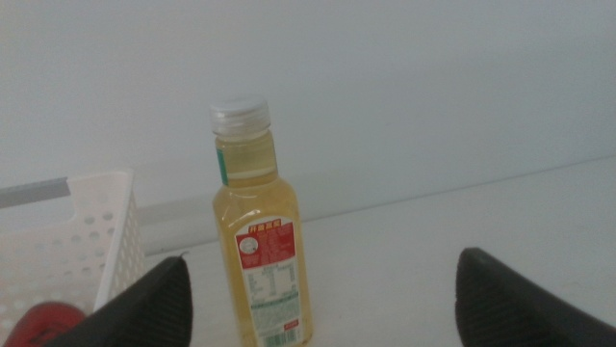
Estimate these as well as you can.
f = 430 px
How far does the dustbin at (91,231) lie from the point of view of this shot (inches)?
15.1 in
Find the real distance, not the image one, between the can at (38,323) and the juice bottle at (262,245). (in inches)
6.9 in
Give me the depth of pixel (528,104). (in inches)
22.2 in
